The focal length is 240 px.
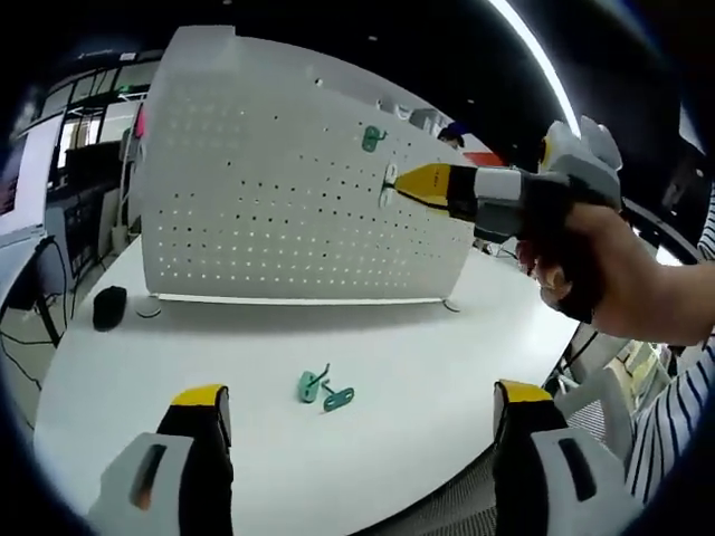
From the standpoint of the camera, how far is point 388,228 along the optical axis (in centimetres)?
44.2

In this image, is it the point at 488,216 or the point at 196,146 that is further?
the point at 196,146

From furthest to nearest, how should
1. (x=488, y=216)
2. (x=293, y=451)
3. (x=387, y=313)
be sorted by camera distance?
1. (x=387, y=313)
2. (x=293, y=451)
3. (x=488, y=216)

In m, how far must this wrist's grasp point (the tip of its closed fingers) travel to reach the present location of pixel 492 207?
0.129

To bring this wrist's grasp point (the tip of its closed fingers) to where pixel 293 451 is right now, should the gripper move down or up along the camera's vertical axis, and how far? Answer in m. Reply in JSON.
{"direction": "down", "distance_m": 0.126}

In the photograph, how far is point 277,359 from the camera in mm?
296

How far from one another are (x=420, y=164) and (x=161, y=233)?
1.526 ft

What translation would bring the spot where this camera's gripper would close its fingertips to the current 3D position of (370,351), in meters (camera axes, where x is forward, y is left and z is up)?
(0.244, -0.019, -0.071)

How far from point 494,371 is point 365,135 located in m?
0.490

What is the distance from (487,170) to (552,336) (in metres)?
0.820

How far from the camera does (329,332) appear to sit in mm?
384

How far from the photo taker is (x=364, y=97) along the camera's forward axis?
2382mm

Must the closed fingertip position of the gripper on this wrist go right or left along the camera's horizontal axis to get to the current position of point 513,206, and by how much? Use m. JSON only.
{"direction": "right", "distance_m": 0.095}

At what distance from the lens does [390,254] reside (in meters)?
0.474

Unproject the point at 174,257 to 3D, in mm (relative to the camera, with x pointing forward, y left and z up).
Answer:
(290, 293, 29)

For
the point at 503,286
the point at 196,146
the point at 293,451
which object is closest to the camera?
the point at 293,451

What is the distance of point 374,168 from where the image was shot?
0.371 meters

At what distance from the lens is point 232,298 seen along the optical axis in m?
0.370

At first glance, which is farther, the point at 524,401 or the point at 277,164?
the point at 277,164

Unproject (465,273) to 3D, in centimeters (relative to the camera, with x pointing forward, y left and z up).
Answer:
(99.4, -47.4, 1.2)

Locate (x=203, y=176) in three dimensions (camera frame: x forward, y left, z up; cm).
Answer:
(26.2, 22.2, 14.1)

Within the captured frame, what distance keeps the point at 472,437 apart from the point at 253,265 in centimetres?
42.0

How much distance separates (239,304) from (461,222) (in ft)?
1.681

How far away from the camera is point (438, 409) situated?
28.0 centimetres

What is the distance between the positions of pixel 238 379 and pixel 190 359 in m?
0.074

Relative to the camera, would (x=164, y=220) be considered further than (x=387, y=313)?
No

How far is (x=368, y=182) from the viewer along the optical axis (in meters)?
0.380
